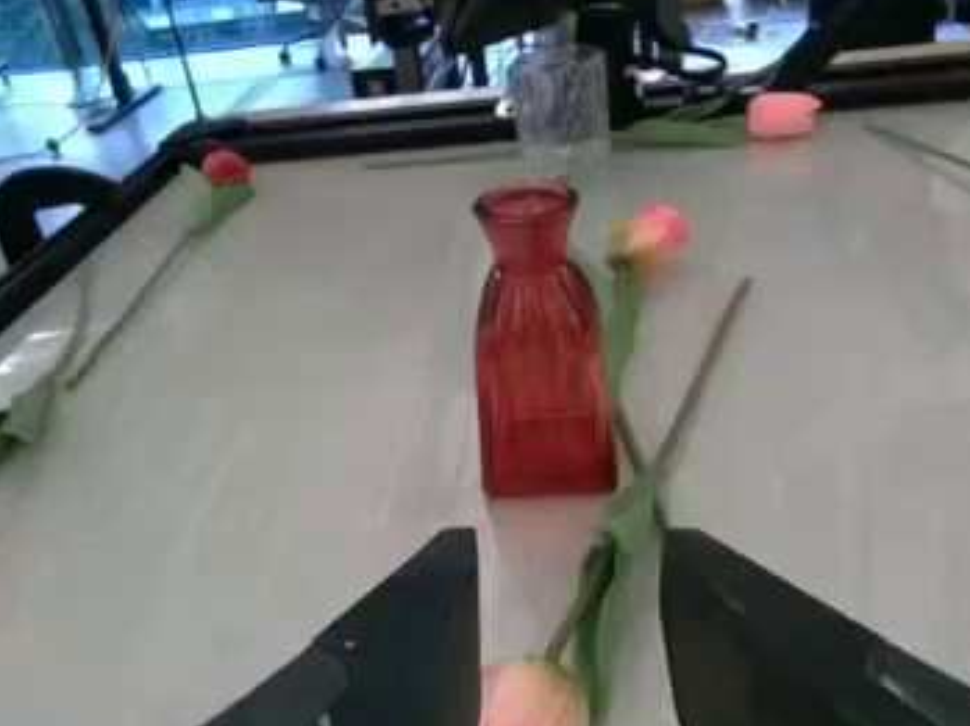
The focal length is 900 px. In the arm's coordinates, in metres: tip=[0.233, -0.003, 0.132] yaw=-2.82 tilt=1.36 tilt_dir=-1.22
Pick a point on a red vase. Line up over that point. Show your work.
Red vase: pixel (543, 382)
Going straight down, the gripper lands: below the picture
Offset right in the picture ≈ 0.000 m
Offset up in the picture ≈ 0.202 m
Picture right, in the arm's axes = (cos(yaw), sin(yaw)) = (cos(-2.82), sin(-2.82)) = (-0.949, -0.316)
Picture up, in the arm's axes = (-sin(yaw), cos(yaw)) = (0.316, -0.949)
Move = offset right × picture right + offset up × picture up = 0.000 × (-0.949, -0.316) + 0.202 × (0.316, -0.949) = (0.064, -0.192) m
New position = tip + move = (0.233, -0.003) + (0.064, -0.192) = (0.297, -0.195) m
Distance to move = √(0.064² + (-0.192)²) = 0.202 m
Lined up already (within 0.02 m)? 0.202 ≥ 0.02, so no
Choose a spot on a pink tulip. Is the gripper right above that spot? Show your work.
Pink tulip: pixel (537, 705)
Going straight down, the gripper lands: below the picture
Offset right in the picture ≈ -0.009 m
Offset up in the picture ≈ 0.077 m
Picture right, in the arm's axes = (cos(yaw), sin(yaw)) = (cos(-2.82), sin(-2.82)) = (-0.949, -0.316)
Picture up, in the arm's axes = (-sin(yaw), cos(yaw)) = (0.316, -0.949)
Move = offset right × picture right + offset up × picture up = -0.009 × (-0.949, -0.316) + 0.077 × (0.316, -0.949) = (0.033, -0.070) m
New position = tip + move = (0.233, -0.003) + (0.033, -0.070) = (0.266, -0.073) m
Distance to move = √(0.033² + (-0.070)²) = 0.077 m
Lined up (within 0.02 m)? 0.077 ≥ 0.02, so no
